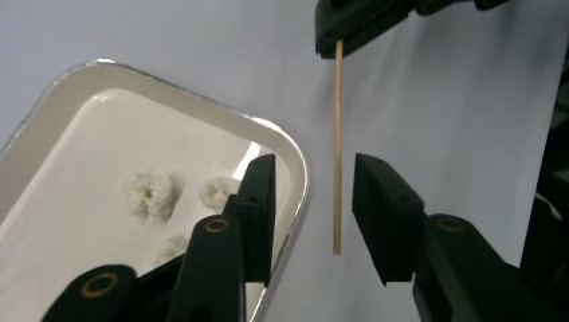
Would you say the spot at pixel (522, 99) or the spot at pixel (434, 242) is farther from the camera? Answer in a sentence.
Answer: The spot at pixel (522, 99) is farther.
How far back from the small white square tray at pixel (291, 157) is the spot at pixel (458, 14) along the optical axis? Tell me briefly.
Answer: 41 mm.
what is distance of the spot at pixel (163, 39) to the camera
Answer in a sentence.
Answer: I'd estimate 188 mm.
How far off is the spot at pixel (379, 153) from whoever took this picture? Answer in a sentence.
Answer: It's roughly 170 mm from the lens.
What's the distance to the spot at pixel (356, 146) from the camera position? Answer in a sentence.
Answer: The spot at pixel (356, 146) sits about 171 mm away.
